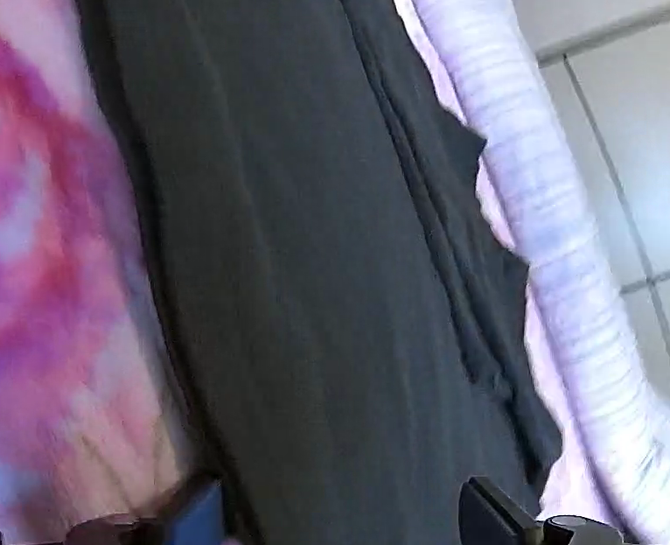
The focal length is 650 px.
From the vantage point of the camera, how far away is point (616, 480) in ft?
2.794

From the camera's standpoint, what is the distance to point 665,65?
7.018 ft

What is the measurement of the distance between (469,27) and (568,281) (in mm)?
383

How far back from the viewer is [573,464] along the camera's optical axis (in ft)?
2.415

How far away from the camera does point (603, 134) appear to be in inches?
89.01

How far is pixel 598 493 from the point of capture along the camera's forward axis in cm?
85.7

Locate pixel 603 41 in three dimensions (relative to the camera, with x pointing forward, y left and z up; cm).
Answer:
(221.0, -101.1, 90.1)

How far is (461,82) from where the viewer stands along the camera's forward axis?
2.833ft

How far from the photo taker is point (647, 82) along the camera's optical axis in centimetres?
217.3

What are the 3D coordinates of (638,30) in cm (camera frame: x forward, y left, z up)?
(215.7, -114.4, 95.0)

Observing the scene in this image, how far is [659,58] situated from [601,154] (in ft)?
1.491

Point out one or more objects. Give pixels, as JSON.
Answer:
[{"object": "garment", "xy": [304, 220]}]

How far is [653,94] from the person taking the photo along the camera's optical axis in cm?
217.2
